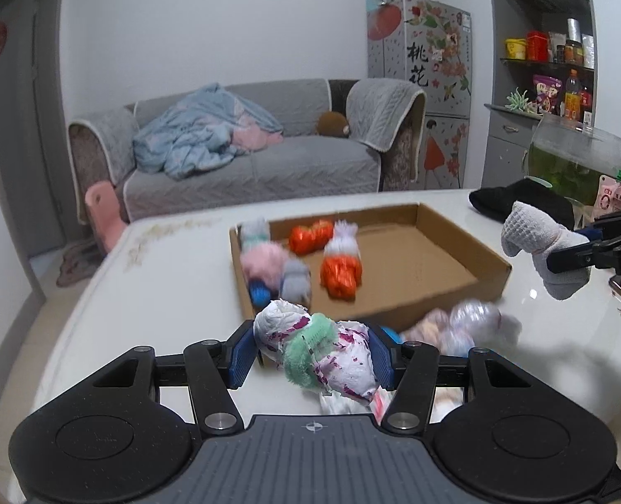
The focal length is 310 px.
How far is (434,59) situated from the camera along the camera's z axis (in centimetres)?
133.2

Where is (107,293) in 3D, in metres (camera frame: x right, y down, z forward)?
(-0.292, 0.057, 0.379)

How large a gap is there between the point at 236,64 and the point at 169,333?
170.3cm

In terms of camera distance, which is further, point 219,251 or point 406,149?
point 406,149

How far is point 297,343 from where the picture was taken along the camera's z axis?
118mm

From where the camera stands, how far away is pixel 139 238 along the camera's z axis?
526 millimetres

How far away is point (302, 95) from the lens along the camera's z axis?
160.6 centimetres

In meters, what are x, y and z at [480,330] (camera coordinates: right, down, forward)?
(0.158, 0.072, 0.254)

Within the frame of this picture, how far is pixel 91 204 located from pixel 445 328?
109.3cm

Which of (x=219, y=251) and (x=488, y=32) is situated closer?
(x=219, y=251)

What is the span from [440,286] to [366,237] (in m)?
0.15

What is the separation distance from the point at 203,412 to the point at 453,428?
5.7 centimetres

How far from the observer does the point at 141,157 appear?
1.24 meters

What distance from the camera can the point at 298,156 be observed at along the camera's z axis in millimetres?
1293

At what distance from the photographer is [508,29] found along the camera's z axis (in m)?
1.12

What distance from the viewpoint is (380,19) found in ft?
4.55

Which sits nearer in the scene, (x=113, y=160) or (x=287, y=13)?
(x=113, y=160)

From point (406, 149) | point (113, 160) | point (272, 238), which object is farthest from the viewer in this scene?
point (406, 149)

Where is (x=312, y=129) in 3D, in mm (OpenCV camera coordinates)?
(9, -691, 1666)

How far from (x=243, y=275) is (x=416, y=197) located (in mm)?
475

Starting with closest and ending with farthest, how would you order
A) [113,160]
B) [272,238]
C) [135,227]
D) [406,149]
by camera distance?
[272,238] < [135,227] < [113,160] < [406,149]

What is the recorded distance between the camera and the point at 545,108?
3.442 ft

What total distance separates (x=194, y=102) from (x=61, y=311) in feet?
3.85
